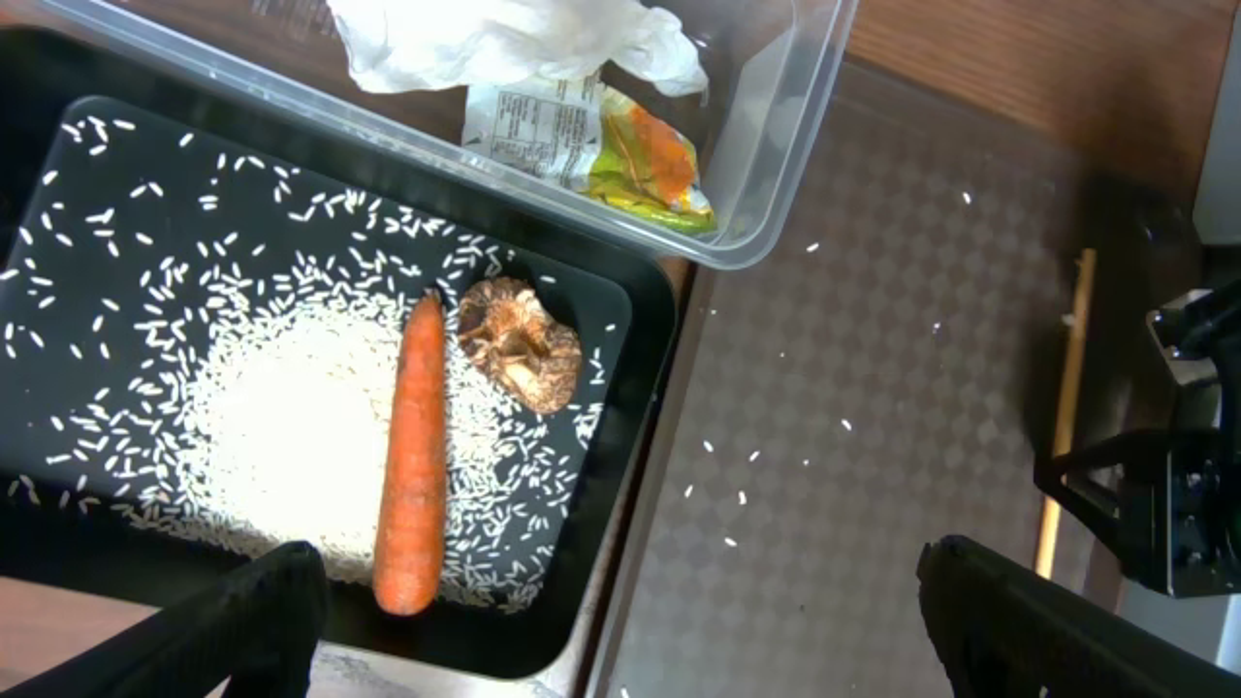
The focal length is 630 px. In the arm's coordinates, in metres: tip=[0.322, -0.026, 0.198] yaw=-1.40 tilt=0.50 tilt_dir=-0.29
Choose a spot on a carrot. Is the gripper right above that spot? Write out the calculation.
Carrot: pixel (415, 477)
Where the gripper would land: (517, 415)
Error right in the image ≈ -0.044 m
Error up in the image ≈ -0.023 m
Image right, in the arm's axes = (cos(yaw), sin(yaw)) = (cos(-1.40), sin(-1.40)) = (0.170, -0.985)
Image up, in the arm's axes = (-sin(yaw), cos(yaw)) = (0.985, 0.170)
Move = error right * image right + error up * image up = -0.044 * (0.170, -0.985) + (-0.023) * (0.985, 0.170) = (-0.030, 0.039) m
New position = tip + move = (0.322, -0.026) + (-0.030, 0.039) = (0.292, 0.013) m
Distance to move = sqrt((-0.030)^2 + 0.039^2) = 0.049 m
Lined up (within 0.02 m)? 0.049 >= 0.02, so no
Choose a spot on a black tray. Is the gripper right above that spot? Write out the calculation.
Black tray: pixel (92, 555)
Where the gripper would land: (517, 415)
Error right in the image ≈ -0.167 m
Error up in the image ≈ -0.053 m
Image right, in the arm's axes = (cos(yaw), sin(yaw)) = (cos(-1.40), sin(-1.40)) = (0.170, -0.985)
Image up, in the arm's axes = (-sin(yaw), cos(yaw)) = (0.985, 0.170)
Move = error right * image right + error up * image up = -0.167 * (0.170, -0.985) + (-0.053) * (0.985, 0.170) = (-0.081, 0.155) m
New position = tip + move = (0.322, -0.026) + (-0.081, 0.155) = (0.241, 0.129) m
Distance to move = sqrt((-0.081)^2 + 0.155^2) = 0.175 m
Lined up (within 0.02 m)? 0.175 >= 0.02, so no
